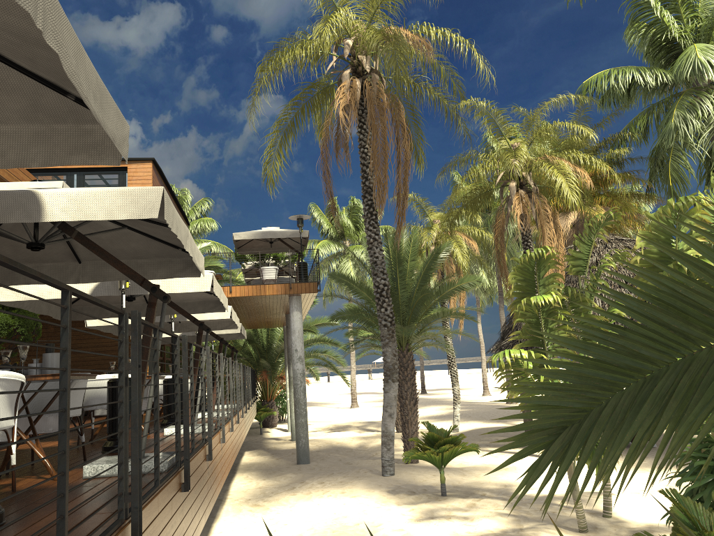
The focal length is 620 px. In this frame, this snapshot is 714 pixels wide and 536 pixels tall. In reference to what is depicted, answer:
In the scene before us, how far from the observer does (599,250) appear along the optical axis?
1826 centimetres

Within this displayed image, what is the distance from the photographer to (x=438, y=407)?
128ft

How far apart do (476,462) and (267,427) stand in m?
17.7

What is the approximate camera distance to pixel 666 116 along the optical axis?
2099 centimetres

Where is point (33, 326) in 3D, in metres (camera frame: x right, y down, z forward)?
(-6.15, 1.34, 11.74)

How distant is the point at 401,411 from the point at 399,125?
734cm

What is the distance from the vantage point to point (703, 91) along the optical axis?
2096 centimetres

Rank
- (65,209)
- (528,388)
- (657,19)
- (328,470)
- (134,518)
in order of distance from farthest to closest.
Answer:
(657,19) → (328,470) → (65,209) → (134,518) → (528,388)

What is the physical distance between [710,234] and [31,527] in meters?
3.13

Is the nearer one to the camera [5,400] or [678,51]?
[5,400]

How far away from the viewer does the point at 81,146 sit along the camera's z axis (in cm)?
297

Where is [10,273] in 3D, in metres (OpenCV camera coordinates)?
(-3.38, 0.17, 6.02)

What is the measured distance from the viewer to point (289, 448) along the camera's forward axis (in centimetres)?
2095

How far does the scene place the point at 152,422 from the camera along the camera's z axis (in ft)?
35.6

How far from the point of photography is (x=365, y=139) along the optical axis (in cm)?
1564

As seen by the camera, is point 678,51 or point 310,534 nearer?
point 310,534

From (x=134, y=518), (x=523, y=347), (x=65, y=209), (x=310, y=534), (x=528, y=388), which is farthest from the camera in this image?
(x=523, y=347)

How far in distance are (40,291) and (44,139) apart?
4.62 m

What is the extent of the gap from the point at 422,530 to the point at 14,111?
8.27m

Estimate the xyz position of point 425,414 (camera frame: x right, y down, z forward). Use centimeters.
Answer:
(387, 890, 3486)

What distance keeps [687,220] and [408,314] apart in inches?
398

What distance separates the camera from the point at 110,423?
622 cm
